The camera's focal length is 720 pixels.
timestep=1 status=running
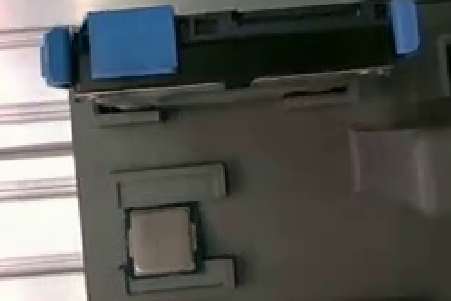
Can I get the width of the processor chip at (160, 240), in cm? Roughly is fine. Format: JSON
{"result_cm": 3}

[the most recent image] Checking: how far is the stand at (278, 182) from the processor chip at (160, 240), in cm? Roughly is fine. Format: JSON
{"result_cm": 7}

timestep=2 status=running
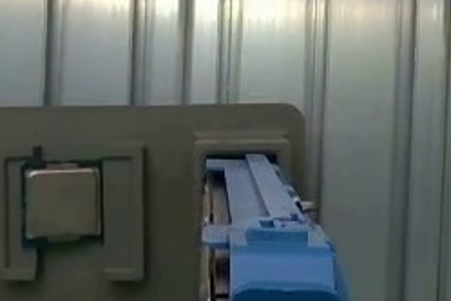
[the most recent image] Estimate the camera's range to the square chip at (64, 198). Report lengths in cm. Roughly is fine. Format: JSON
{"result_cm": 31}

